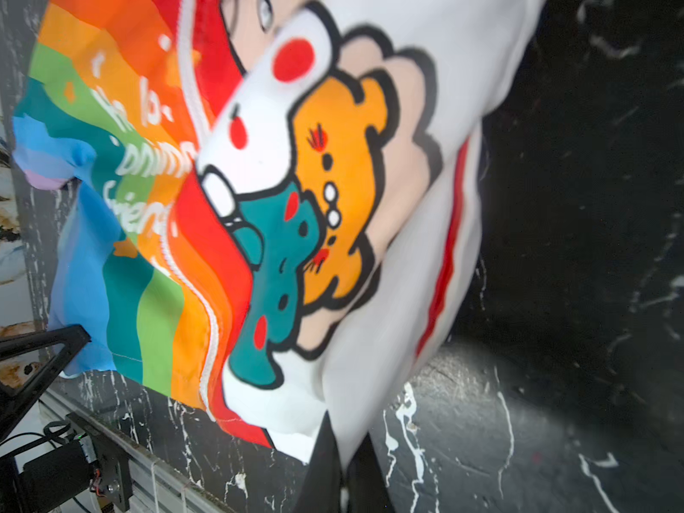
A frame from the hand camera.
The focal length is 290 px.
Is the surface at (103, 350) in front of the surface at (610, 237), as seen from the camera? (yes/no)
No
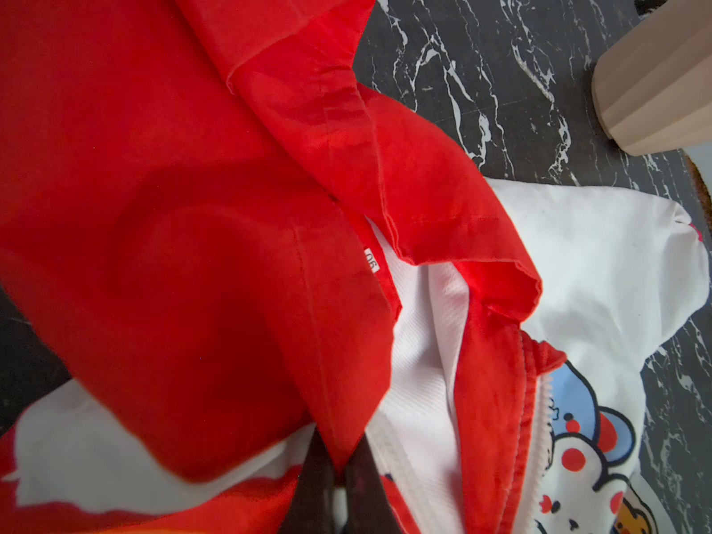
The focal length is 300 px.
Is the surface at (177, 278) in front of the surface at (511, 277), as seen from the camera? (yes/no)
Yes
